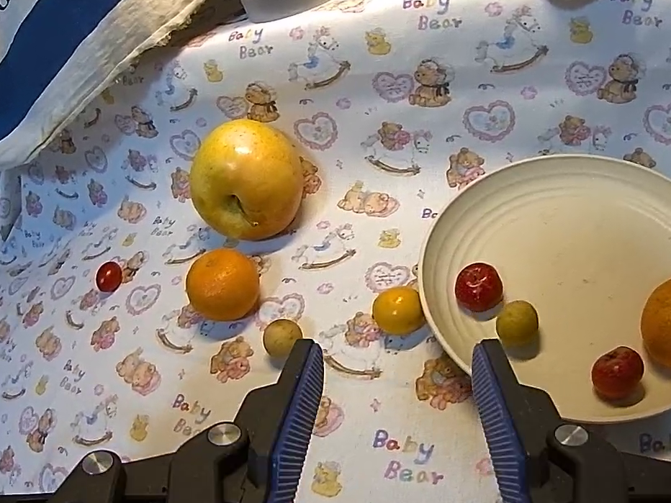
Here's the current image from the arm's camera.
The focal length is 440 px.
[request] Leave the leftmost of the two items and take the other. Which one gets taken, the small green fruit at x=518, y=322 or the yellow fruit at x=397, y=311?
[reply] the small green fruit
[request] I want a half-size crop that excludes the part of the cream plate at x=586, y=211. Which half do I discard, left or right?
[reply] right
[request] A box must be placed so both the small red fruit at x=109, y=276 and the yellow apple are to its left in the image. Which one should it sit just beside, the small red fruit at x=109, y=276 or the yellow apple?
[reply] the yellow apple
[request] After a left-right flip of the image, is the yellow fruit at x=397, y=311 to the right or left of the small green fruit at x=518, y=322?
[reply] right
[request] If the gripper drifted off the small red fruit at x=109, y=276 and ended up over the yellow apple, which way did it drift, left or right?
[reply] right
